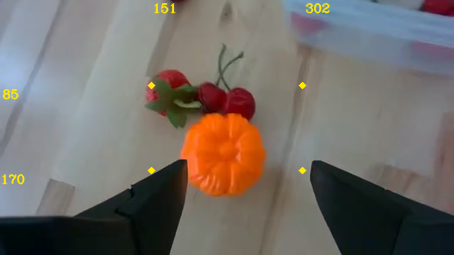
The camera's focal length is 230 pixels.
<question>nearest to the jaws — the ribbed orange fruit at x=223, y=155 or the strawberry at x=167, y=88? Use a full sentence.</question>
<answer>When the ribbed orange fruit at x=223, y=155 and the strawberry at x=167, y=88 are compared by distance to the fingertips, the closer is the ribbed orange fruit.</answer>
